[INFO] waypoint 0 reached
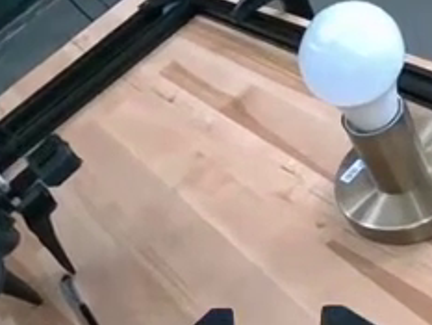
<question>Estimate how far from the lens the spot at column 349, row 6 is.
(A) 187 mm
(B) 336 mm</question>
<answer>(B)</answer>
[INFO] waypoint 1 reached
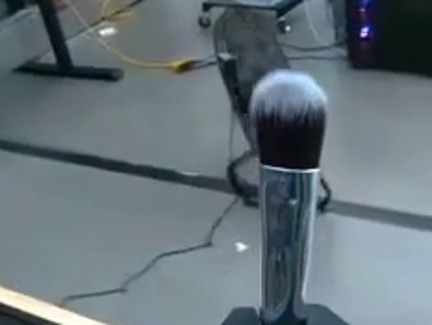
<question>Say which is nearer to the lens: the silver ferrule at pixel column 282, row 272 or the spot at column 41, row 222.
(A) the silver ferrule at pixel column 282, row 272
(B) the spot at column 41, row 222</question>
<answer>(A)</answer>
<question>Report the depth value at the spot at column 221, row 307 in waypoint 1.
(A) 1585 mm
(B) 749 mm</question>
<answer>(A)</answer>
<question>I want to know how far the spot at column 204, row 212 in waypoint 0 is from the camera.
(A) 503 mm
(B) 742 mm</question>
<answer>(A)</answer>
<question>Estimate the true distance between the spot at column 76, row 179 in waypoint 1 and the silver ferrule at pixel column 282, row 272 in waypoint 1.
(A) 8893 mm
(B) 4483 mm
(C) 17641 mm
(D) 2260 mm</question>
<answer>(D)</answer>
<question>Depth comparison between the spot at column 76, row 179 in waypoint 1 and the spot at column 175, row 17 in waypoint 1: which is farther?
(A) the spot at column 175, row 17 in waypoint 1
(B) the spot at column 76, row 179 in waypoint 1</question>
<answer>(A)</answer>
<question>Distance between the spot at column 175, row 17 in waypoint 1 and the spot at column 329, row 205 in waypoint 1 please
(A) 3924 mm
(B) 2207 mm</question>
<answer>(B)</answer>
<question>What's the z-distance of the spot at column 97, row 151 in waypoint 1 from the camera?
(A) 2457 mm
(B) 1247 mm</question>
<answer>(A)</answer>
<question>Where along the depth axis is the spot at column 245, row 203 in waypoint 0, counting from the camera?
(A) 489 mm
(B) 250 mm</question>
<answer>(A)</answer>
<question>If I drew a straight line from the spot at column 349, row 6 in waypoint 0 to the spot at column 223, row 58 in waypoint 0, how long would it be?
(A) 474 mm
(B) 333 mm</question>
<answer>(B)</answer>
